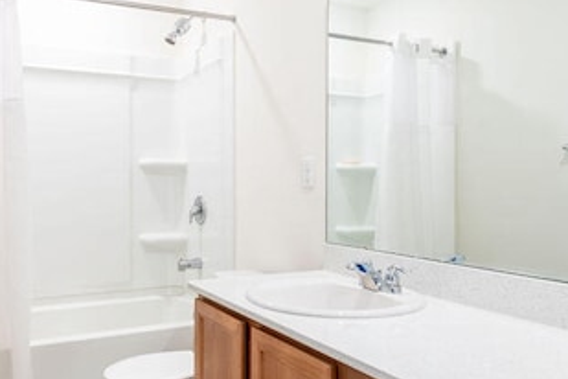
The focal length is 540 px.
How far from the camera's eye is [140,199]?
331 centimetres

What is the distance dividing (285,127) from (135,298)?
5.16 feet

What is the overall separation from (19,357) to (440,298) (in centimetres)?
166

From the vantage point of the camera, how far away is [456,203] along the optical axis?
1.62 m

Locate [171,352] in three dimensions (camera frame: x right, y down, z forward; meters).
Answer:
(-0.52, 0.75, 2.40)

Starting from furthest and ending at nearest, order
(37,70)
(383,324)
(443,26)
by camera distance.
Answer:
(37,70) > (443,26) > (383,324)

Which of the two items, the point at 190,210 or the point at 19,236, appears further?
the point at 190,210

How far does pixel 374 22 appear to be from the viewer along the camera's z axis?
1.90 m

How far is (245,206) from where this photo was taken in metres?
2.67

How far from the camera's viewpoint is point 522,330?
4.19 feet

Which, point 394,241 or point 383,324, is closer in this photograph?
point 383,324

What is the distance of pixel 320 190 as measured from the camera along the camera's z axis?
2.15 m

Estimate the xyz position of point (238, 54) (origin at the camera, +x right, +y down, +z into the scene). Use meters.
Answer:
(-0.24, -0.68, 2.74)

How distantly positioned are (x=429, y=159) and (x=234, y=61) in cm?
138

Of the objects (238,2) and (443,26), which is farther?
(238,2)

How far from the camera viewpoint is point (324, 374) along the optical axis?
115 centimetres

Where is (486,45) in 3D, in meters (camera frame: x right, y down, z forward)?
(0.54, -0.39, 1.55)

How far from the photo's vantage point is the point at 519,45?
1.46m

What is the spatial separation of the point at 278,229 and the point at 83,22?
5.98ft

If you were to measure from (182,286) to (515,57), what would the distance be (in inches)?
95.4

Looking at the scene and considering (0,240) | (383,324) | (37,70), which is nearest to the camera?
(383,324)

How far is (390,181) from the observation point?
1.86m

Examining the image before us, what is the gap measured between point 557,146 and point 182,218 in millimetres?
2431
